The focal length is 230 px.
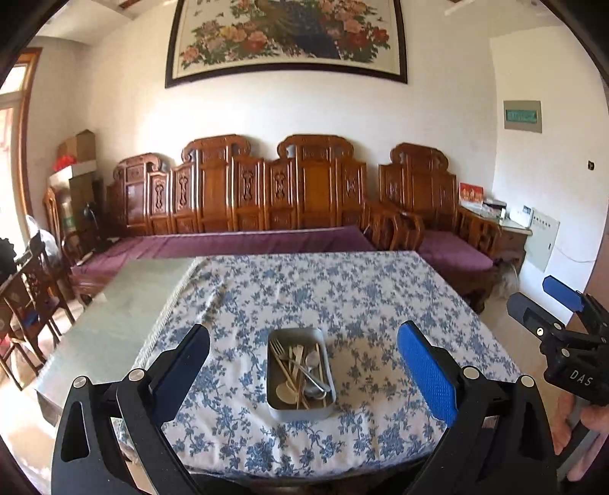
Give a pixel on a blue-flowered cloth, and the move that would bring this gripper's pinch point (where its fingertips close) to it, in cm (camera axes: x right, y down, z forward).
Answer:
[343,297], offset (12.0, 8.4, 58.1)

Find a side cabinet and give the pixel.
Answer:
[510, 232]

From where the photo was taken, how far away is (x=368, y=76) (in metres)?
1.26

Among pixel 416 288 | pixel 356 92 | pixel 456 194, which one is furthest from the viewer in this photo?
pixel 456 194

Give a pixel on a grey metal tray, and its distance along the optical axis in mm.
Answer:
[277,410], 331 mm

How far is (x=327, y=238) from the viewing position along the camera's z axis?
1.43m

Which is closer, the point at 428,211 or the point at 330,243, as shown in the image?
the point at 330,243

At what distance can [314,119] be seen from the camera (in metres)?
1.41

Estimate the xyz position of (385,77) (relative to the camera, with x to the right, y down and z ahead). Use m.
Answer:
(0.594, -1.325, 1.250)

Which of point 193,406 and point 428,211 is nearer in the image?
point 193,406

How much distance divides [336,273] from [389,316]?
0.899 ft

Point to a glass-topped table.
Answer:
[110, 324]

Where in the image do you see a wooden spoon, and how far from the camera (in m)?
(284, 391), 0.391 m

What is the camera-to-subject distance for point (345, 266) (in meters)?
0.89

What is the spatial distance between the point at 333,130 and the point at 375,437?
1.66 m

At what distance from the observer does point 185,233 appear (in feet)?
5.06

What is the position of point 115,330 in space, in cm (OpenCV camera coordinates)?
(-57.0, 21.5, 51.3)

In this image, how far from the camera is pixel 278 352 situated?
49.1 centimetres

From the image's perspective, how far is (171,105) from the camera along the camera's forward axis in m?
1.26

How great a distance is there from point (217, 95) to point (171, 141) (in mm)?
482

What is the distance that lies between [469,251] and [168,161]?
2223mm

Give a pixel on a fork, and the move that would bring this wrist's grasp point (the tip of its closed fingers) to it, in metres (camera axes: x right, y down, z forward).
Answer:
(280,348), offset (-0.054, 0.169, 0.371)

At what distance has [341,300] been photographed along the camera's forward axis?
0.70 meters
